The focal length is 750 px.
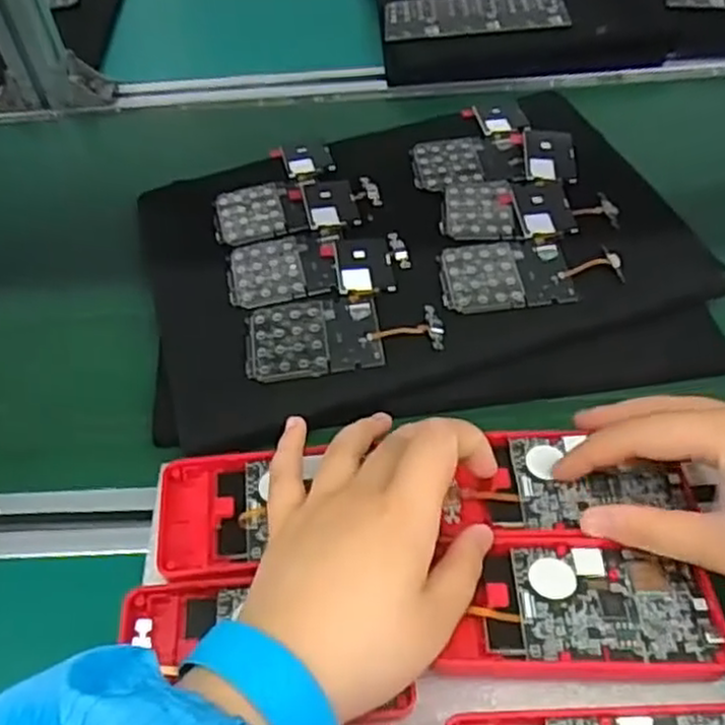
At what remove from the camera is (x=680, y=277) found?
1.520ft

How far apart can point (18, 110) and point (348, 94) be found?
0.312 m

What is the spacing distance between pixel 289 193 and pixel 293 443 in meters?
0.246

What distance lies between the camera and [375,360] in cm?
43.8

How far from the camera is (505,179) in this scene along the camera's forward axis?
1.750 feet

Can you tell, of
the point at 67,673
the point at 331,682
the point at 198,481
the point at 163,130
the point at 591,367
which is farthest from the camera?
the point at 163,130

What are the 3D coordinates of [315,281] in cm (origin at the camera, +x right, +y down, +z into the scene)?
(-3.1, -5.2, 48.5)

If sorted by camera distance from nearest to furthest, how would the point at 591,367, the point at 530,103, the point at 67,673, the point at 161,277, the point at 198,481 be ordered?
the point at 67,673 < the point at 198,481 < the point at 591,367 < the point at 161,277 < the point at 530,103

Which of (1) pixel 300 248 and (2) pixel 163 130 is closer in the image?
(1) pixel 300 248

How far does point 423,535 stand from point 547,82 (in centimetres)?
52.7

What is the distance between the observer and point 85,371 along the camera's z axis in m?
0.574

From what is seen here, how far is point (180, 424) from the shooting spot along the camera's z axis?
0.427 metres

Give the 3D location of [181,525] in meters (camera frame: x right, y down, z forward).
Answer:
(-0.085, 0.077, 0.352)

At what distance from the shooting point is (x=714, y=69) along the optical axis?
672 millimetres

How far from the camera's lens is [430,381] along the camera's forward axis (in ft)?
1.432

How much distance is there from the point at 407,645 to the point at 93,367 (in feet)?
1.286

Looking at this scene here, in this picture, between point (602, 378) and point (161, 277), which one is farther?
point (161, 277)

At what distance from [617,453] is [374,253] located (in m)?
0.218

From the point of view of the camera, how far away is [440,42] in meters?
0.682

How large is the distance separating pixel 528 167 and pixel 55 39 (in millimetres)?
452

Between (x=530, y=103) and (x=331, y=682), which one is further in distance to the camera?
(x=530, y=103)

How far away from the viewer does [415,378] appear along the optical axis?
0.434 meters

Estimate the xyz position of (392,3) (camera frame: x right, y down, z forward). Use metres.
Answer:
(0.029, -0.353, 0.735)
